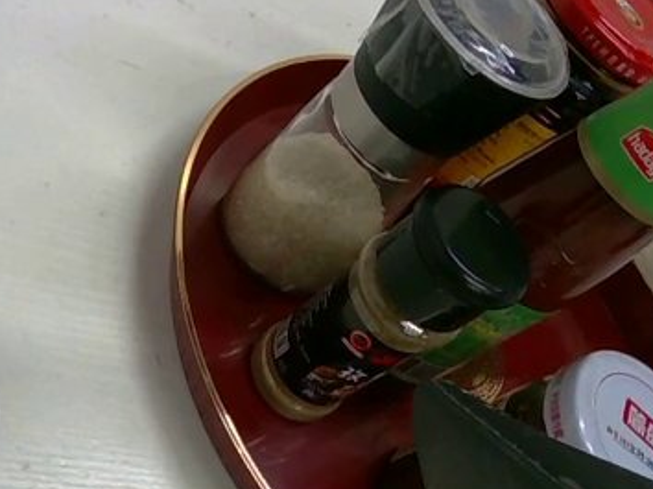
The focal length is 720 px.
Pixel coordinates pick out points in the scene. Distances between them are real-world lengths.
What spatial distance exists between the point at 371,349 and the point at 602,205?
80mm

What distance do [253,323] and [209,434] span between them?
0.178 feet

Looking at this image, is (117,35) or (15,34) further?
(117,35)

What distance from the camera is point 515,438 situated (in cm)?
10.9

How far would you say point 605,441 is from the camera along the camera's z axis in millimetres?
215

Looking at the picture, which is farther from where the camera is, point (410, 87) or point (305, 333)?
point (305, 333)

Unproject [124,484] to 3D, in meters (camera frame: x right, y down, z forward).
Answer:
(-0.066, 0.079, 0.224)

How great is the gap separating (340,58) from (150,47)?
0.096 m

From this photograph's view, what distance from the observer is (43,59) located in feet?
0.993

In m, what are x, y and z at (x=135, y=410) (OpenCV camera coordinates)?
(-0.067, 0.058, 0.241)

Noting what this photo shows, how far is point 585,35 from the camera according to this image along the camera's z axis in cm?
27.2

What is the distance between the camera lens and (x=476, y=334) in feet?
0.868

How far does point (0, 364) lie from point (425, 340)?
13.7 cm

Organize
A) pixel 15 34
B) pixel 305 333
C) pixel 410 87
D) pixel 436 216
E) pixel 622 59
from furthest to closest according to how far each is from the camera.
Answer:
pixel 15 34, pixel 622 59, pixel 305 333, pixel 410 87, pixel 436 216

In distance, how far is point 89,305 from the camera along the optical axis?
25.2 centimetres

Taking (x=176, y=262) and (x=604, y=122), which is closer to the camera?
(x=604, y=122)

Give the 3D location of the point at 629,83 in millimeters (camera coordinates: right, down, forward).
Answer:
(107, -56, 281)

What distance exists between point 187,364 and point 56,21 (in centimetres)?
17.4

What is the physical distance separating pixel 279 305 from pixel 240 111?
93 mm

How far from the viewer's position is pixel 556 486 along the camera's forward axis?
0.089m

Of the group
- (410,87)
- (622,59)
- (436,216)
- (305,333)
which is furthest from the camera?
(622,59)

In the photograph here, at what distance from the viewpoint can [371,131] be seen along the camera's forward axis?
0.247 meters

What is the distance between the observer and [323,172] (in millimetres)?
268
